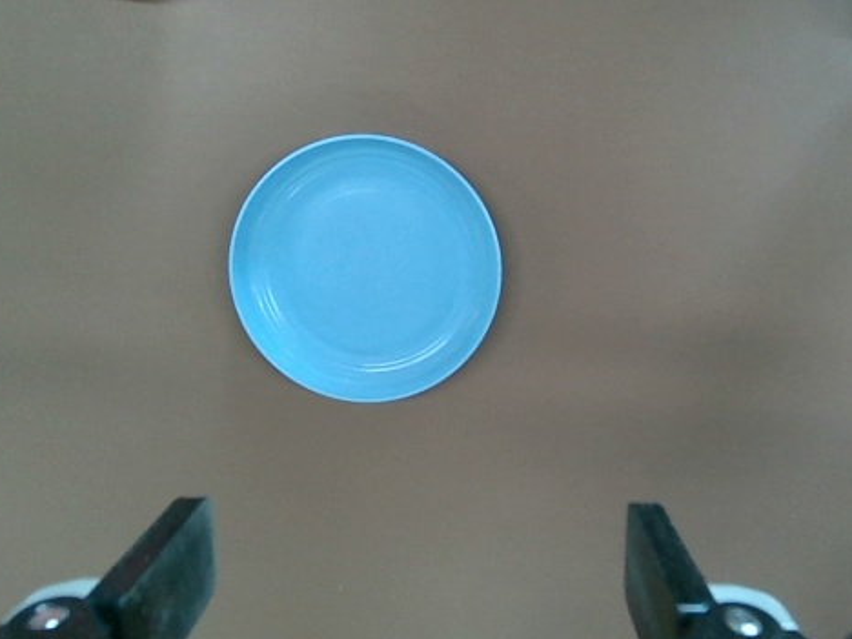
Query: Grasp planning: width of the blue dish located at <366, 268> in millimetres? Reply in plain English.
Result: Side to side, the width of the blue dish located at <366, 268> is about 202 mm.
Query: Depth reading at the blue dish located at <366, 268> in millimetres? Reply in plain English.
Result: The camera's distance to the blue dish located at <366, 268> comes out to 537 mm.
